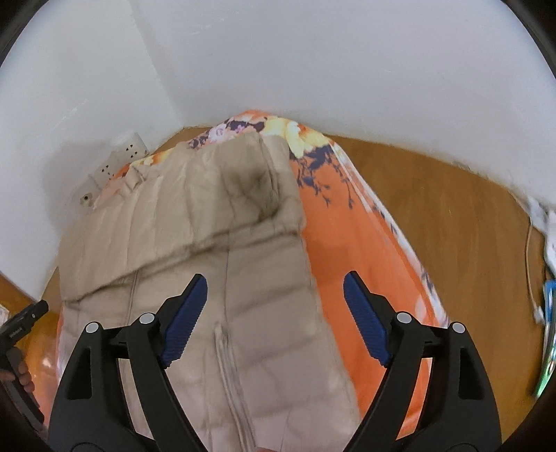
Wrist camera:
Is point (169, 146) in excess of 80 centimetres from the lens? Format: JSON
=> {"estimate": false}
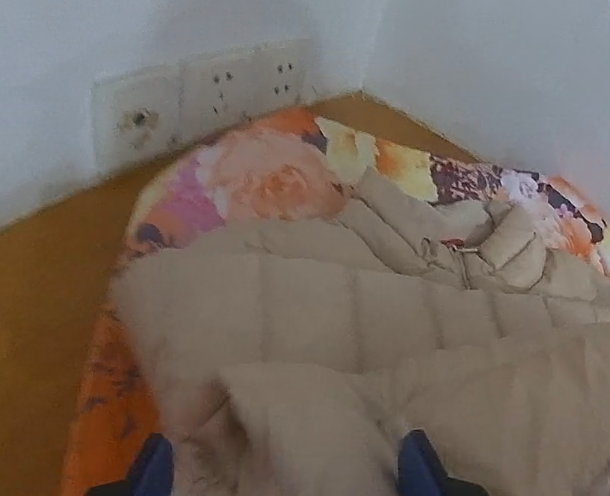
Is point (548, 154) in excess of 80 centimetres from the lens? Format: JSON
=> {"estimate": false}
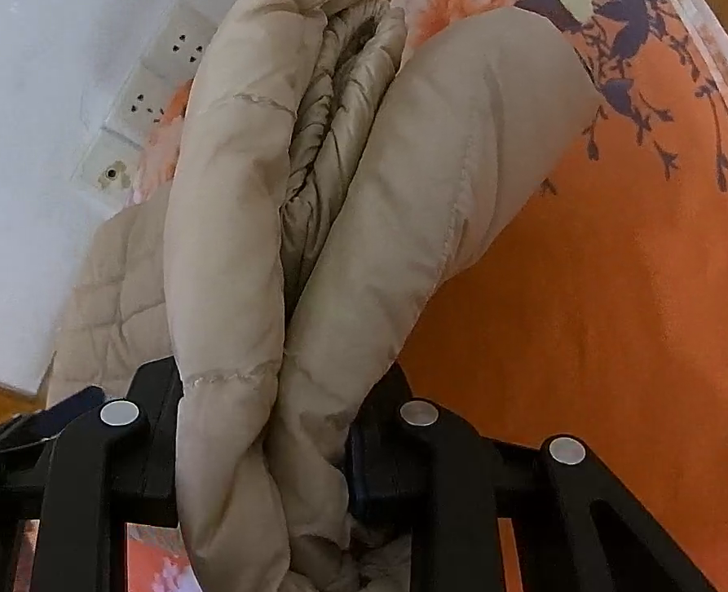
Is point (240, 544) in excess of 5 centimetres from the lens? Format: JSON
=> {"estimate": true}
